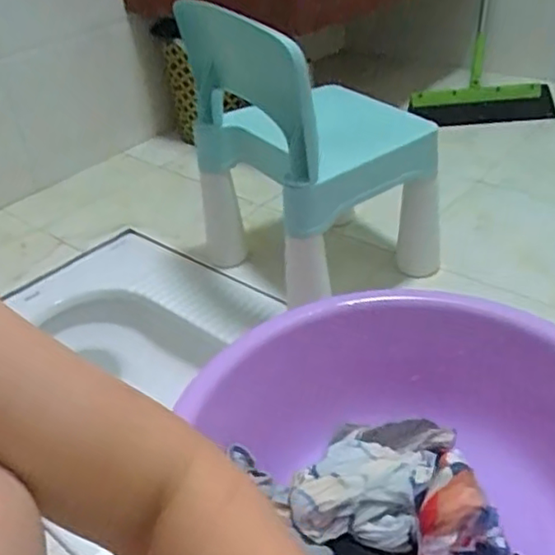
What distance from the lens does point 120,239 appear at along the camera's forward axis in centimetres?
114.3

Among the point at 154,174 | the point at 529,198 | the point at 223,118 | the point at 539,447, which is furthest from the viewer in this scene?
the point at 154,174

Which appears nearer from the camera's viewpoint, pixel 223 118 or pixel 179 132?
pixel 223 118

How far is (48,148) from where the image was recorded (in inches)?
47.52

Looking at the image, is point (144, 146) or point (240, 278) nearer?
point (240, 278)

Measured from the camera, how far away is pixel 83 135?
1253 millimetres

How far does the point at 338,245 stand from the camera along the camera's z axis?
111.4 cm

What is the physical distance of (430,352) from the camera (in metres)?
0.71

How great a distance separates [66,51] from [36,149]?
0.20 metres

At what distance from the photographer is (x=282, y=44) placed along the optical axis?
647mm

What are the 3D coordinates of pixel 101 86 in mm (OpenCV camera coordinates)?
(-347, -378, 1258)

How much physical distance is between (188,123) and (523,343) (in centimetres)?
94.8

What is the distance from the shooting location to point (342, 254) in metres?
1.12

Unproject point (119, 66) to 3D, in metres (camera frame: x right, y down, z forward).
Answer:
(-0.315, -0.422, 1.272)

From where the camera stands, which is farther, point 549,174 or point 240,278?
point 549,174

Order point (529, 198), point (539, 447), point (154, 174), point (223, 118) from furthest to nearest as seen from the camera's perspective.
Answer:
point (154, 174)
point (529, 198)
point (223, 118)
point (539, 447)

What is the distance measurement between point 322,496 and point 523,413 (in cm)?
23.2

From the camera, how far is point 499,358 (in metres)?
0.66

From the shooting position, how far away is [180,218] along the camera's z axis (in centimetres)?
120.2

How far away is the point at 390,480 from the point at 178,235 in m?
0.68

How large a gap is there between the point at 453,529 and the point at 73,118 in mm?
1042

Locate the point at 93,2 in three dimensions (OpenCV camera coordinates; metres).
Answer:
(-0.343, -0.512, 1.185)

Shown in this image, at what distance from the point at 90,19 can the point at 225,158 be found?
19.76 inches
